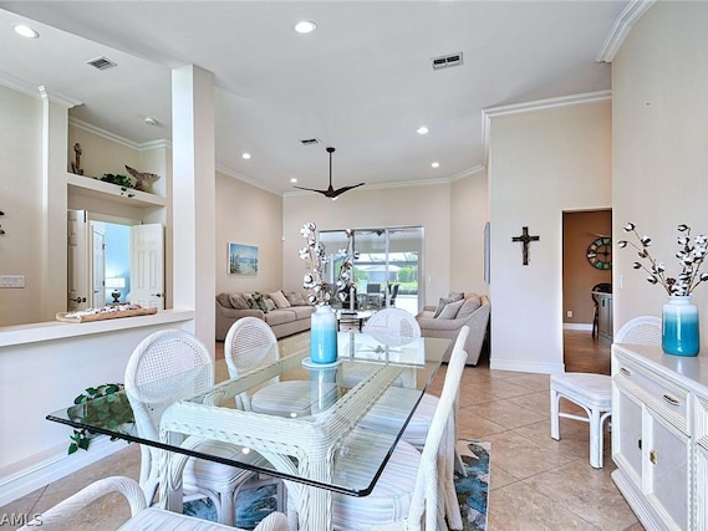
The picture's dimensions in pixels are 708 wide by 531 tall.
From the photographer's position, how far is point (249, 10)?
2.58m

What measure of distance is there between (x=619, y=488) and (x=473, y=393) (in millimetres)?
1634

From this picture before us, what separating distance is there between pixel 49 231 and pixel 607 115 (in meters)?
6.33

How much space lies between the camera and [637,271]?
2752mm

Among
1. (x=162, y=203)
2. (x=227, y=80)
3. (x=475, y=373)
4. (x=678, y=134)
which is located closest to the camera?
(x=678, y=134)

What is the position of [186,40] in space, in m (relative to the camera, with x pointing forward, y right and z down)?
(2.86, -1.34, -1.79)

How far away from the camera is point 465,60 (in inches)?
129

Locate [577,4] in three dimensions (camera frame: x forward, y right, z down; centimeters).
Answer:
(259, 160, -187)

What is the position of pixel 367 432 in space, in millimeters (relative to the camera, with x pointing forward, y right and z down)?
(1358, 51, 627)

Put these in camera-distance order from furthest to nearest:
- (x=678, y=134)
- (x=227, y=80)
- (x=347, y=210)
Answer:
(x=347, y=210), (x=227, y=80), (x=678, y=134)

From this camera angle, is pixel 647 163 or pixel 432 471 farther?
pixel 647 163

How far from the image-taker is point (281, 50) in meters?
3.09

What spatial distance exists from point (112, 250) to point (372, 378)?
5107mm

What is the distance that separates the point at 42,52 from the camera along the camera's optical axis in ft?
10.6

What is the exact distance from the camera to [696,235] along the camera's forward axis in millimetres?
2009

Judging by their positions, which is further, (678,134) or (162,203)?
(162,203)

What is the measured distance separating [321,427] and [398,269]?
7.13 meters

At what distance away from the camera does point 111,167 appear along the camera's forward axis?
5095mm

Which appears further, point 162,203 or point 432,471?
point 162,203

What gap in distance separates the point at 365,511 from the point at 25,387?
84.4 inches

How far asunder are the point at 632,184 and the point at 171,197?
5601 millimetres

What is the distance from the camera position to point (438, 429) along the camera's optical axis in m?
1.06

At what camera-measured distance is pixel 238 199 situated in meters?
7.22
